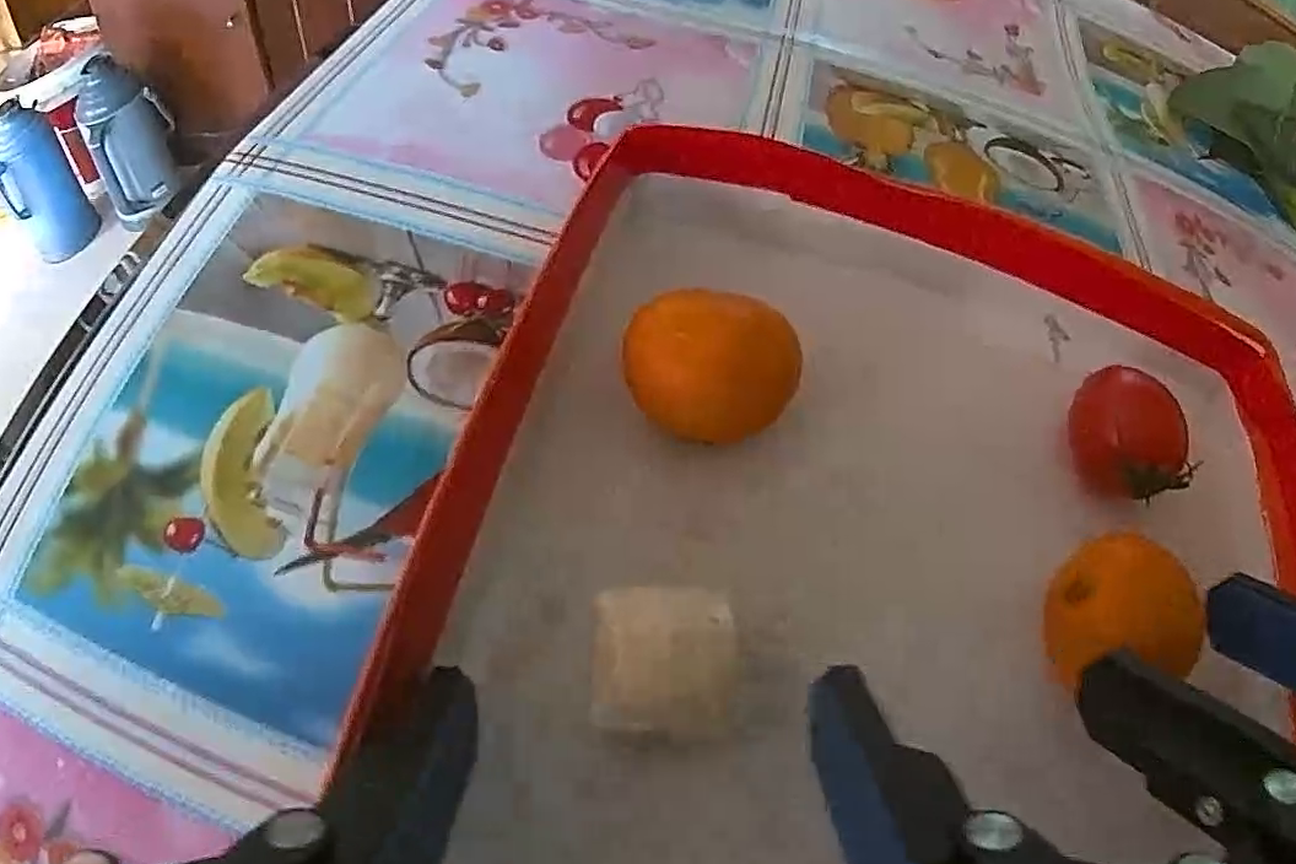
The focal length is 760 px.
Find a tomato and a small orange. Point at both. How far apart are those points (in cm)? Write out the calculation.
Tomato: at (1124, 421), depth ≈ 14.3 cm
Small orange: at (708, 360), depth ≈ 13.9 cm
Difference across the image ≈ 9.6 cm
Depth difference = 14.3 − 13.9 = 0.4 cm
Distance = √(difference across the image² + depth difference²) = √(9.6² + 0.4²) = 9.6 cm
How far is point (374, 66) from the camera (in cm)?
21.3
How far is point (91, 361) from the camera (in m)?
0.148
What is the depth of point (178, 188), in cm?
120.7
